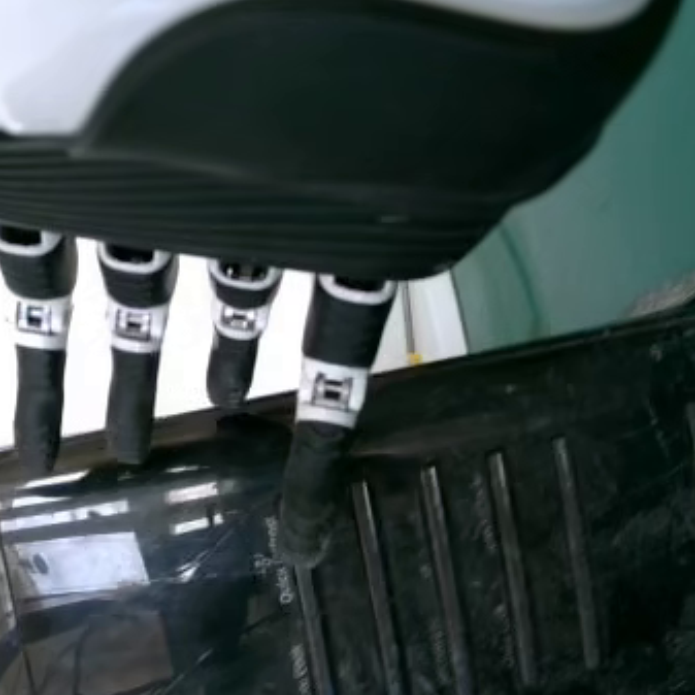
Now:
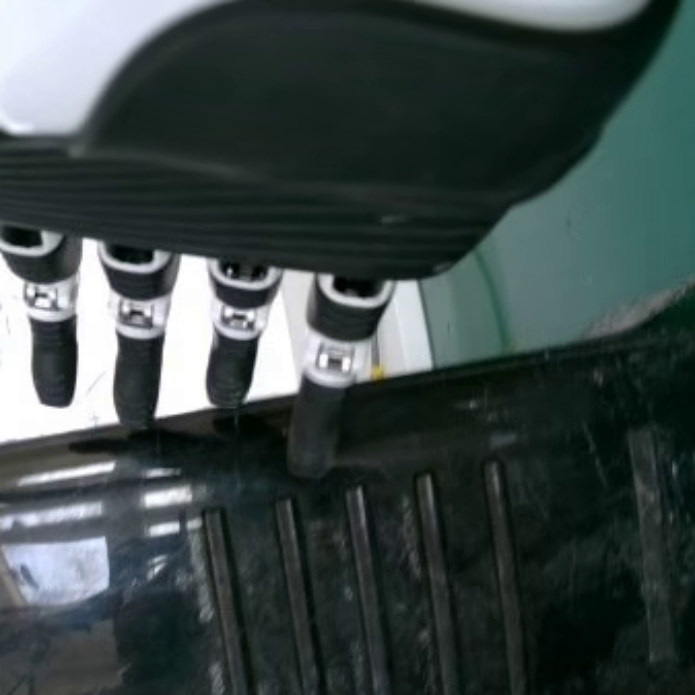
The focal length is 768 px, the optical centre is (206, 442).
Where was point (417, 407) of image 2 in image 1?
[486, 385]
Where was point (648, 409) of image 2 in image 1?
out of view
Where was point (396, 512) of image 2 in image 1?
[469, 490]
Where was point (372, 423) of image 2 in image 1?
[443, 403]
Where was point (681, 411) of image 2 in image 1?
out of view
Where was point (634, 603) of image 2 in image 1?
out of view
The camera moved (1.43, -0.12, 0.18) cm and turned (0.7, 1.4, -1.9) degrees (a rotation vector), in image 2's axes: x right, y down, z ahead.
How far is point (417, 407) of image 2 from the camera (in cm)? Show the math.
Same point in image 1: (486, 385)
Lens distortion: too large to triangulate
Estimated depth ≈ 19.2 cm
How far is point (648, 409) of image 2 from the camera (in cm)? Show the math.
Same point in image 1: out of view, so can't triangulate
Estimated depth ≈ 19.0 cm
